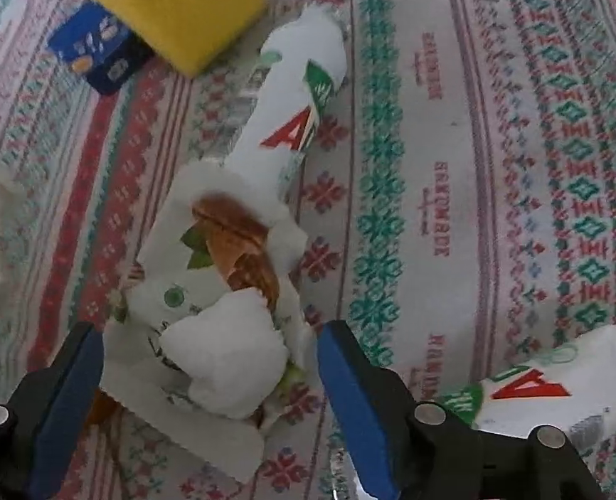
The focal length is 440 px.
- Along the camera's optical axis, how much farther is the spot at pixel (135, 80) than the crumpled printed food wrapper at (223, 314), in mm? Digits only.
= 78
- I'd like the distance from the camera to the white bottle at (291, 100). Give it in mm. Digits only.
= 159
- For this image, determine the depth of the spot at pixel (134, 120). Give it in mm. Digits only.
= 210
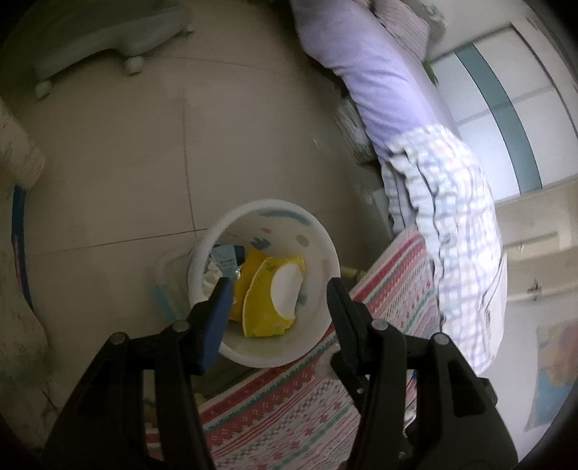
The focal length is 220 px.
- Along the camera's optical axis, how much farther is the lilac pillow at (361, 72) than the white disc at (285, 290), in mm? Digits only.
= 263
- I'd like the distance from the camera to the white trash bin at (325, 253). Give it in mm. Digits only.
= 282
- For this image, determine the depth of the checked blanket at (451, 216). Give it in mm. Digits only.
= 385
